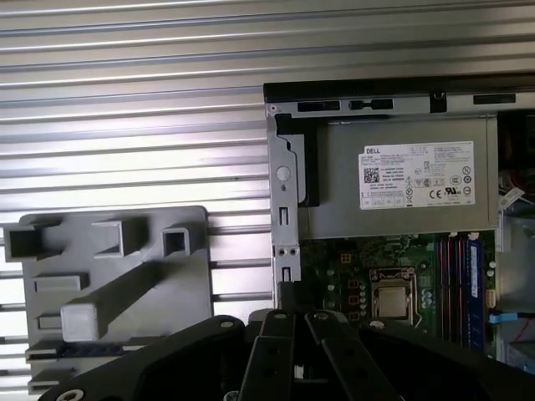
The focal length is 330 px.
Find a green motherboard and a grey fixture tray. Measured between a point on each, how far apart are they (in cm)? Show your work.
Green motherboard: pixel (351, 268), depth ~ 36.7 cm
Grey fixture tray: pixel (166, 283), depth ~ 37.9 cm
Difference across the image ~ 21.0 cm
Depth difference = 37.9 - 36.7 = 1.2 cm
Straight-line distance = sqrt(difference across the image**2 + depth difference**2) = sqrt(21.0**2 + 1.2**2) = 21.0 cm
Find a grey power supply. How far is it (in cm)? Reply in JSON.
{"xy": [402, 184], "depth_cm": 22.1}
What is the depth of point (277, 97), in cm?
20.8
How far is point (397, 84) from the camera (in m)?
0.21
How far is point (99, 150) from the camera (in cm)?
37.9
